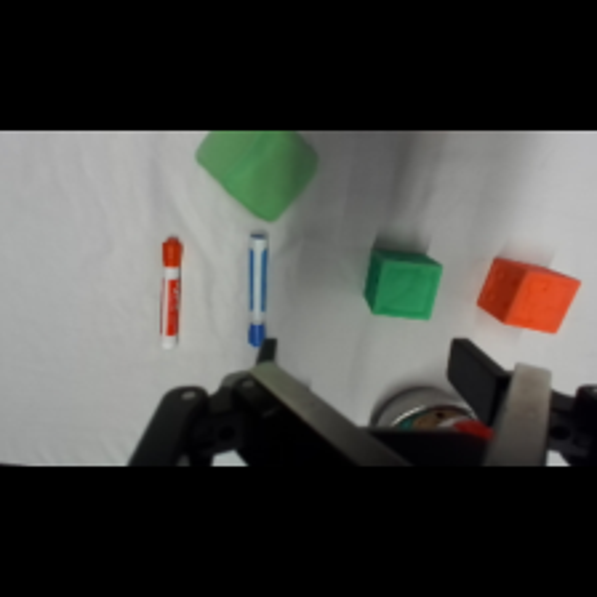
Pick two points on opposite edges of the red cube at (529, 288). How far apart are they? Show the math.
Actual size ≈ 5.9 cm
Opposite edges: (515, 327), (537, 267)
Size in the image = √((537 - 515)² + (327 - 267)²) = 64 px
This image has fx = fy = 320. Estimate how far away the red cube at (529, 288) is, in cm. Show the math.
Distance = focal length · actual size / size in the image = 320 · 5.9 / 64 = 29.5 cm
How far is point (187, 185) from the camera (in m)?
0.316
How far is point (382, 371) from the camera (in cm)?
38.3
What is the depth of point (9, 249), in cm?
33.5
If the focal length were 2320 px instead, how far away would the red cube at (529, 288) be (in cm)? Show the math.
Distance = focal length · actual size / size in the image = 2320 · 5.9 / 64 = 213.9 cm
